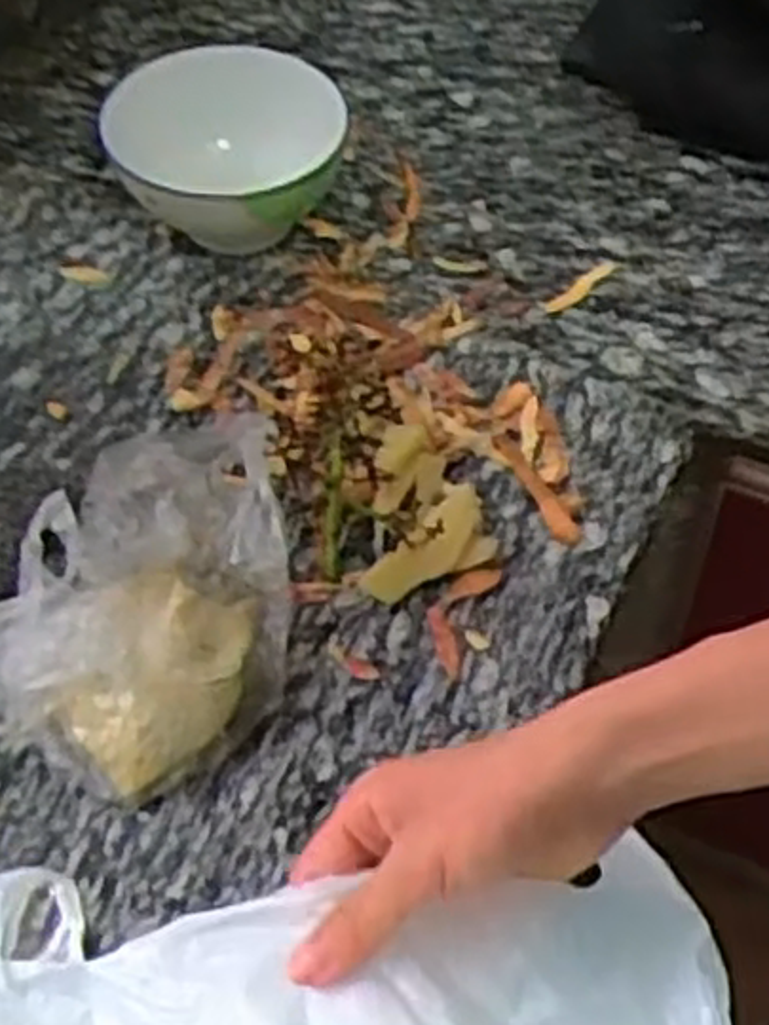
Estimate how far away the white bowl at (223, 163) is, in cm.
84.9
